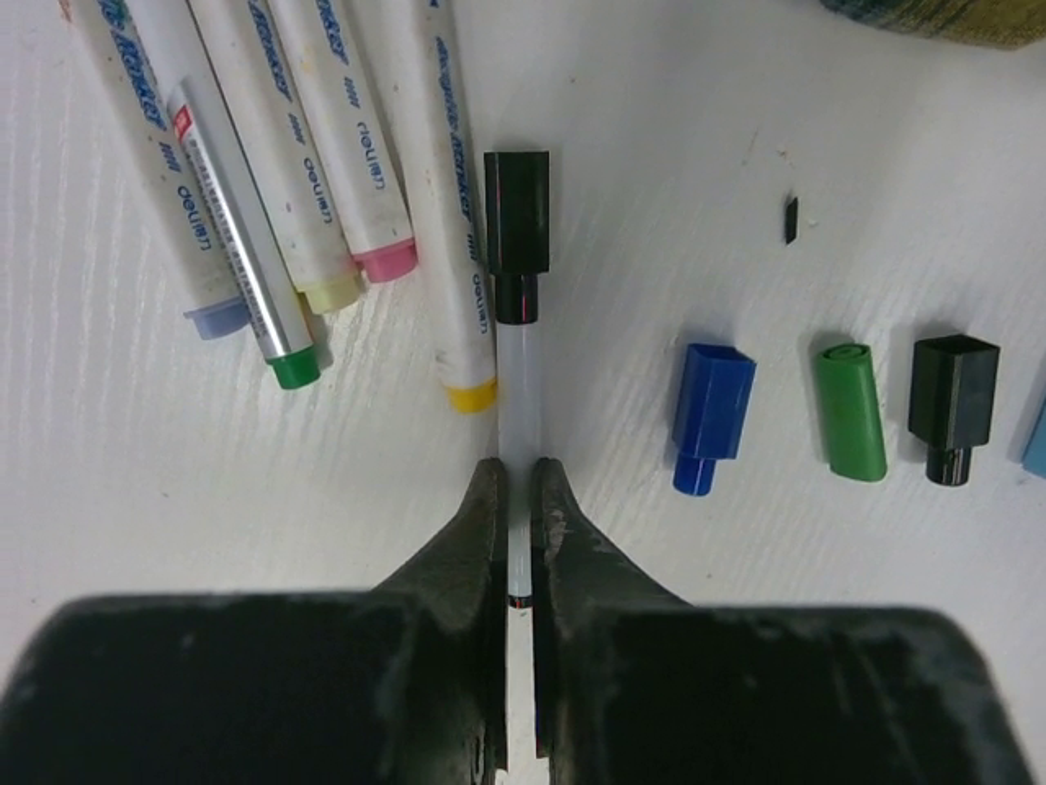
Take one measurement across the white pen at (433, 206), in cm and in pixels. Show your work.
Actual span ~ 1.2 cm
Endpoints: (410, 209), (472, 201)
Span in pixels = sqrt((472 - 410)**2 + (209 - 201)**2) = 63 px
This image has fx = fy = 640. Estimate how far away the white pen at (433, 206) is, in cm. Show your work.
Depth = focal length * actual span / span in pixels = 640 * 1.2 / 63 = 12.2 cm
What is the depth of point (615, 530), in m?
0.157
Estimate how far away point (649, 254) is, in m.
0.136
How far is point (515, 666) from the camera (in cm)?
10.4
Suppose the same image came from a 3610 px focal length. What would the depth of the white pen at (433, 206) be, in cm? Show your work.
Depth = focal length * actual span / span in pixels = 3610 * 1.2 / 63 = 68.8 cm
